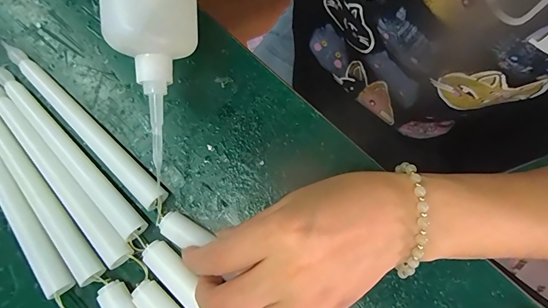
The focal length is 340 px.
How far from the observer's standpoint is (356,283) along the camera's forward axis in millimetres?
181

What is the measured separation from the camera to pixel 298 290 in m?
0.168

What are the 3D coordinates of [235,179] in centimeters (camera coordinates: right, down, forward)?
(-2.7, 1.8, 23.9)

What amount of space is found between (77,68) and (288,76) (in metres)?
0.263

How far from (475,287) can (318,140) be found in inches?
5.37

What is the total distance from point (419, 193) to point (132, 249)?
17.9cm

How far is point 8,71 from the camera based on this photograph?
0.846 ft

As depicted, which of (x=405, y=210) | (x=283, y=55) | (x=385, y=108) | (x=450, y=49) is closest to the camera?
(x=405, y=210)

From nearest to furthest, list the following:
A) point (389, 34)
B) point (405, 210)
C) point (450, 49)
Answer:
point (405, 210), point (450, 49), point (389, 34)

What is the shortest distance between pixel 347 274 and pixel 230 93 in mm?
148

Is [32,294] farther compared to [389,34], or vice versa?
[389,34]

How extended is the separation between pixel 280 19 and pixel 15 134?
376 millimetres

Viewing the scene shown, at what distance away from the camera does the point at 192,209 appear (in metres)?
0.235

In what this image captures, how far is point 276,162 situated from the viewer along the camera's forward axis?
24.0 centimetres

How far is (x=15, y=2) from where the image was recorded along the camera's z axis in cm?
27.5

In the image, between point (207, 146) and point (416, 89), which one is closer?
point (207, 146)

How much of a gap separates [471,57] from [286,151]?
0.146m

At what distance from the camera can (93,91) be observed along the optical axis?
10.08 inches

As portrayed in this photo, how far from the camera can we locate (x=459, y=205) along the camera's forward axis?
0.630ft

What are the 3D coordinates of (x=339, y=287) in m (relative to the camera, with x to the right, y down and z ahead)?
(0.033, 0.067, 0.176)

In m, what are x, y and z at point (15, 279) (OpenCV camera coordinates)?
(-0.171, 0.083, 0.227)

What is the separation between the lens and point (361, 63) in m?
0.378

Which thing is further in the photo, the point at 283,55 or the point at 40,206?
the point at 283,55
